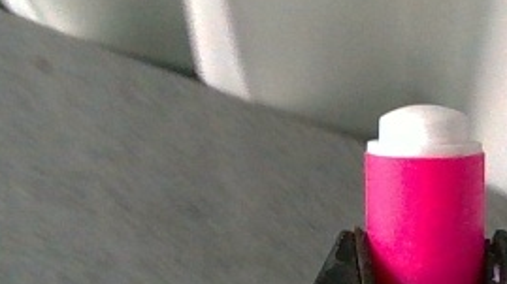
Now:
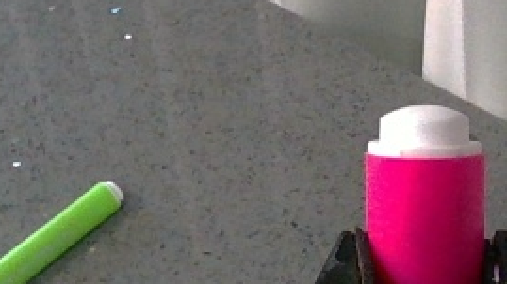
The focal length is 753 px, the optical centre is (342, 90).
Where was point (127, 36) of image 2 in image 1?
out of view
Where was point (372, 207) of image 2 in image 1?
moved
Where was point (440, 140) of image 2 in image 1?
moved
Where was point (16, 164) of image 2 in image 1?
out of view
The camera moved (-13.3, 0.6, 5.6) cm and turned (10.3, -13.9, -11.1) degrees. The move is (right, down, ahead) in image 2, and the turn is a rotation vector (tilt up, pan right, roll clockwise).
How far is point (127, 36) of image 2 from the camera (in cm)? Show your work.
Same point in image 1: out of view, so can't triangulate
Estimated depth ~ 48.1 cm
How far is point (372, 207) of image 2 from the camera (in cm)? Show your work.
Same point in image 1: it moved, so can't triangulate
Estimated depth ~ 9.3 cm
